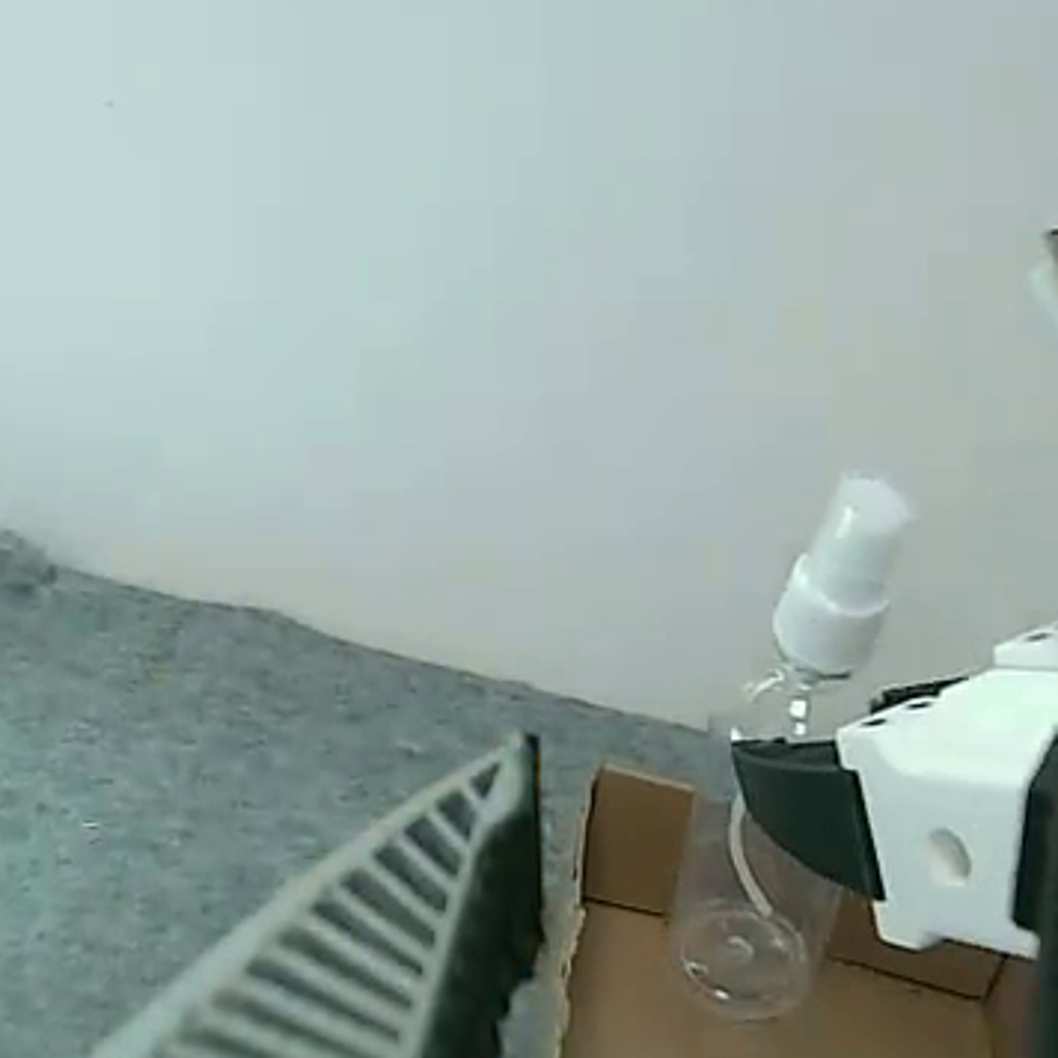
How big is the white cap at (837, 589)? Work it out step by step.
Physical span ≈ 4.6 cm
Edges: (811, 670), (875, 478)
Span in pixels = √((875 - 811)² + (670 - 478)²) = 202 px
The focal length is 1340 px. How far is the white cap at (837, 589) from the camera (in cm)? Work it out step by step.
Depth = focal length · physical span / span in pixels = 1340 · 4.6 / 202 = 30.5 cm
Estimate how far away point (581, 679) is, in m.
0.581
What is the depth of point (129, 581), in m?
0.558
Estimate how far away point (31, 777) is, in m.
0.437
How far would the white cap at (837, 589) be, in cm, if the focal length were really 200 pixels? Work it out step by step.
Depth = focal length · physical span / span in pixels = 200 · 4.6 / 202 = 4.6 cm
